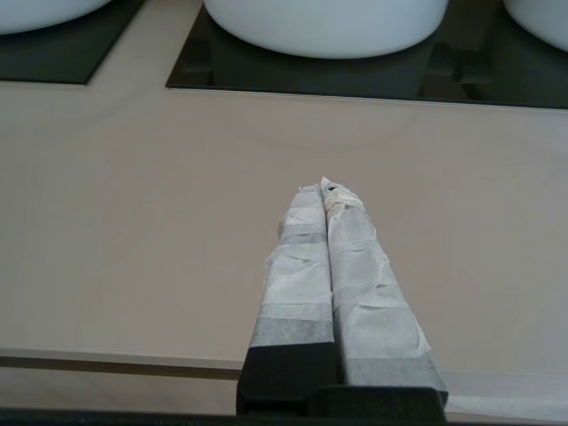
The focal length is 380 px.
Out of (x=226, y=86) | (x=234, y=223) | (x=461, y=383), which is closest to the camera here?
(x=461, y=383)

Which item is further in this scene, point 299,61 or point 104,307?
point 299,61

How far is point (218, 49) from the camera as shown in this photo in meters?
0.41

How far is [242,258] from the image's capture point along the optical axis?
0.837 ft

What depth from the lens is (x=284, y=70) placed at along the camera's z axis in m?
0.39

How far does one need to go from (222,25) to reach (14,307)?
345 millimetres

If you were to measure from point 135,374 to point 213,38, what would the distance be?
0.36m

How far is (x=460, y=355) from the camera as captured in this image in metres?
0.21

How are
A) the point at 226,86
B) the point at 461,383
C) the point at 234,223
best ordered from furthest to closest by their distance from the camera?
1. the point at 226,86
2. the point at 234,223
3. the point at 461,383

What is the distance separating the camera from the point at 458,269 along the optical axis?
248mm

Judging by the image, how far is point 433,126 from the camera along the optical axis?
0.34 m

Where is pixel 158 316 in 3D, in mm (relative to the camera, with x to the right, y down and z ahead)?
(-75, 62, 231)

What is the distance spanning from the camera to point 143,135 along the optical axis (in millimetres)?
331

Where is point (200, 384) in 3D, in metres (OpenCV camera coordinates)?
(-0.045, 0.093, 0.205)

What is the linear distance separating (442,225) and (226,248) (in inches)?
6.07

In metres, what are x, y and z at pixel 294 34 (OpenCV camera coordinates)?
(0.011, -0.183, 0.391)

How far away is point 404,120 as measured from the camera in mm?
343

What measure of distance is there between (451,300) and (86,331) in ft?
0.73

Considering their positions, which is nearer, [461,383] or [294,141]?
[461,383]

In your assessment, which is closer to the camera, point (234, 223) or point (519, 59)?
point (234, 223)

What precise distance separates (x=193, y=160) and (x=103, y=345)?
0.506 feet

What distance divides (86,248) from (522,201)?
319 mm

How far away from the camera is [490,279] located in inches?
9.57
